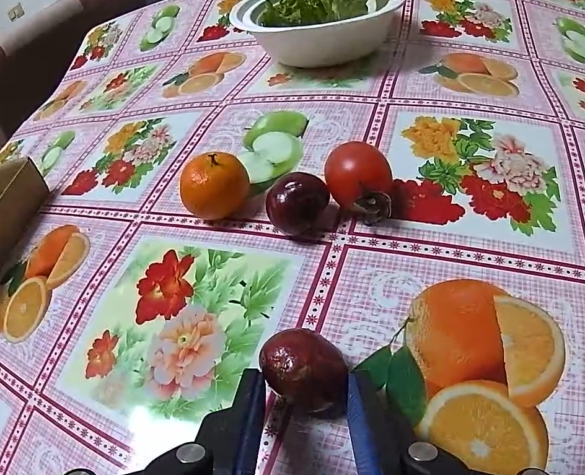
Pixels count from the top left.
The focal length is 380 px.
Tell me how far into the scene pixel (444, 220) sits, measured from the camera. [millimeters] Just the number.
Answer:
166
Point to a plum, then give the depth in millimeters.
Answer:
(303, 373), 109 millimetres
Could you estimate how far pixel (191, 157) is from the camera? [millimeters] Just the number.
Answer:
246
